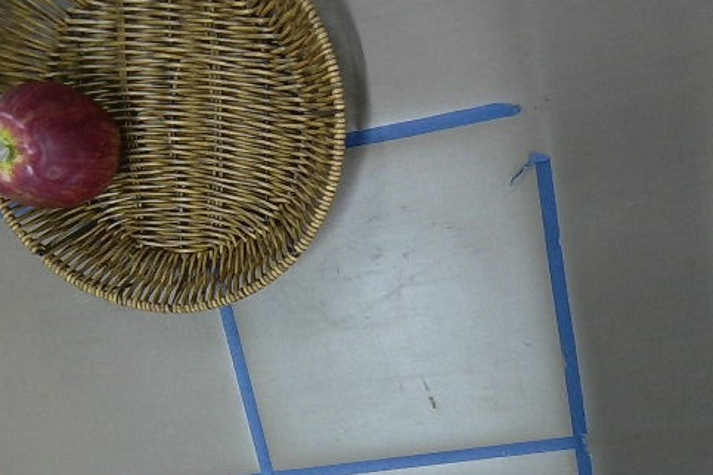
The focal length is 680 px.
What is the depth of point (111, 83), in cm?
47.2
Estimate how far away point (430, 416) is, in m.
0.51
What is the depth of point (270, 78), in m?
0.46
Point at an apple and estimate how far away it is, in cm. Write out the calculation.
Location: (43, 145)
Edges: (18, 201), (74, 89)
Size in pixels = sqrt((74 - 18)^2 + (201 - 89)^2) = 125 px
Actual size: about 8.0 cm
Depth = focal length * actual size / size in pixels = 680 * 8.0 / 125 = 43.5 cm
